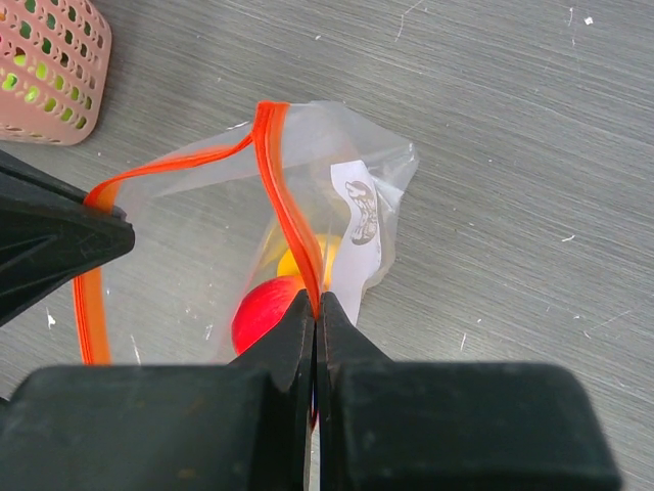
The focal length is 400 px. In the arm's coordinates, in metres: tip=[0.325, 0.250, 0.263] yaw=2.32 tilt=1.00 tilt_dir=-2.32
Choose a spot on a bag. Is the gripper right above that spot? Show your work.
Bag: at (217, 266)
Where the gripper would land: (350, 297)
Offset right in the image ≈ -0.136 m
Offset up in the image ≈ 0.033 m
Image right, in the arm's axes = (cos(yaw), sin(yaw)) = (cos(2.32), sin(2.32)) = (-0.681, 0.732)
Image up, in the arm's axes = (-sin(yaw), cos(yaw)) = (-0.732, -0.681)
Move = offset right × image right + offset up × image up = -0.136 × (-0.681, 0.732) + 0.033 × (-0.732, -0.681) = (0.068, -0.122) m
New position = tip + move = (0.325, 0.250) + (0.068, -0.122) = (0.393, 0.128) m
Distance to move = √(0.068² + (-0.122)²) = 0.140 m
Lined up (within 0.02 m)? 0.140 ≥ 0.02, so no
